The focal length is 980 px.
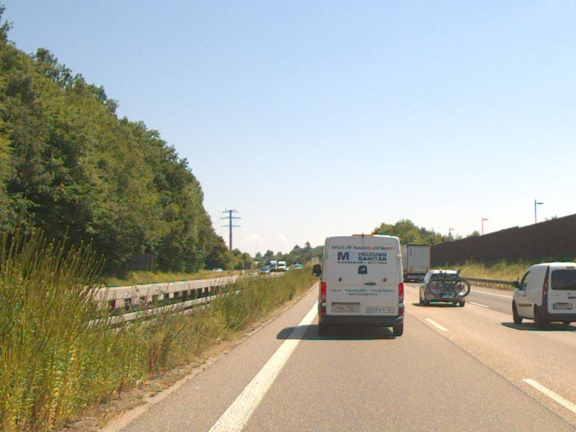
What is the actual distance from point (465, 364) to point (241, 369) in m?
3.75

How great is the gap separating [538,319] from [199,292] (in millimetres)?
9629

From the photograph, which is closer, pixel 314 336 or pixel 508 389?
pixel 508 389

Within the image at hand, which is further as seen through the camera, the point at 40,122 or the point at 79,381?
the point at 40,122

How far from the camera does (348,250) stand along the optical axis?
835 inches

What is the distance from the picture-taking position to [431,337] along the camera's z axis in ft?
73.8

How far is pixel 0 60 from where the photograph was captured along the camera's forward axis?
7857 centimetres

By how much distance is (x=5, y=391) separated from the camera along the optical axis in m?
8.46

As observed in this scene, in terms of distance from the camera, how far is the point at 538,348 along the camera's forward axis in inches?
765

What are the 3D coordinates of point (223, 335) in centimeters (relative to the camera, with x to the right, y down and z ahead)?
(-140, 250, 2157)

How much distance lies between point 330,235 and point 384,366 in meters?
6.24

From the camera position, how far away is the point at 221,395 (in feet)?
39.7

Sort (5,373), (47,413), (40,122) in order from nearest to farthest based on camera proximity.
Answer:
(5,373) → (47,413) → (40,122)

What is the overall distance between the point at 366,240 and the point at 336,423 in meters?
11.6

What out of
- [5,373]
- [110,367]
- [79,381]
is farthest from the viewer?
[110,367]

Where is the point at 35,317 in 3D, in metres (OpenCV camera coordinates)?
(-2.37, 0.92, 9.44)

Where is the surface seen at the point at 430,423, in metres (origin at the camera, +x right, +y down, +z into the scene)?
(1.44, 2.00, 9.78)

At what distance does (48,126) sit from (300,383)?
70.4 metres

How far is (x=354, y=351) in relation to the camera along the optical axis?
731 inches

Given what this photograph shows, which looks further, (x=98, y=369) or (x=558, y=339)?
(x=558, y=339)

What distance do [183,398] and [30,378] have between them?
3.04 meters

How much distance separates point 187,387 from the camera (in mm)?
12943

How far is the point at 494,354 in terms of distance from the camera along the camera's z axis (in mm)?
17914
